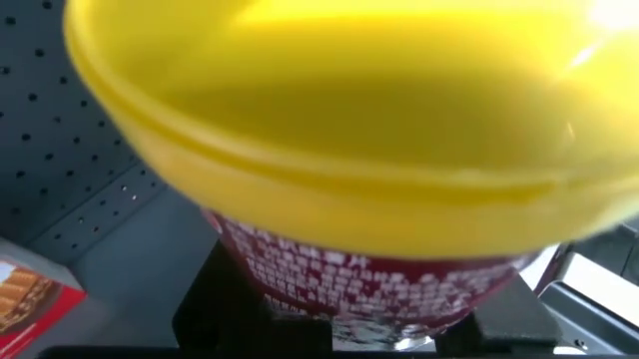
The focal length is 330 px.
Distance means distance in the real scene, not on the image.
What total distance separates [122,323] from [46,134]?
190 millimetres

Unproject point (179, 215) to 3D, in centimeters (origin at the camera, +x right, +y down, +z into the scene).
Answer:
(-16.0, 3.6, 37.2)

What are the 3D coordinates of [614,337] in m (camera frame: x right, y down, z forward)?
(0.362, 0.188, 0.395)

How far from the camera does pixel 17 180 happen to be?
10.53 inches

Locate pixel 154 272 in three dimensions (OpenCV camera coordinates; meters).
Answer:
(-0.176, 0.094, 0.346)

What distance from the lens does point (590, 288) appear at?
16.20 inches

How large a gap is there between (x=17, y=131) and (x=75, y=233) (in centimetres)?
12.5

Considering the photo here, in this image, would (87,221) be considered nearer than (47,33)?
No

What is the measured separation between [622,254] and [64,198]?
0.693 metres

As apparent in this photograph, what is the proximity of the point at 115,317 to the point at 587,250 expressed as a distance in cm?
59.6

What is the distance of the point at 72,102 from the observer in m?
0.267

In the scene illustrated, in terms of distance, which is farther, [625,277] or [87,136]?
[625,277]

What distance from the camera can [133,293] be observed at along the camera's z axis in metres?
0.335

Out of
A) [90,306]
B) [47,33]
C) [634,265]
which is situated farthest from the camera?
[634,265]

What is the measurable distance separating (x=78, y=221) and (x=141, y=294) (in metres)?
0.098

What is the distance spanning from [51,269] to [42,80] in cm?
17.7

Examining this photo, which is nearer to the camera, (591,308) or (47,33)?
(47,33)

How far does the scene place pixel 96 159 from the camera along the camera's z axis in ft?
1.010

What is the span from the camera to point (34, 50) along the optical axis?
0.765 feet

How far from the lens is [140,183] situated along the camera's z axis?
0.361 m

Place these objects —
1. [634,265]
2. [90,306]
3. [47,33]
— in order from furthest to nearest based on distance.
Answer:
1. [634,265]
2. [90,306]
3. [47,33]

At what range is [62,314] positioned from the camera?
1.046 ft

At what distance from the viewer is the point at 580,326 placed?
16.06 inches
